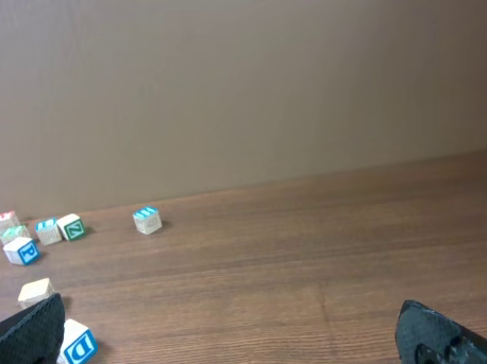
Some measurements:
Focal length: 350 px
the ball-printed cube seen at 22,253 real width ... 4.2 centimetres
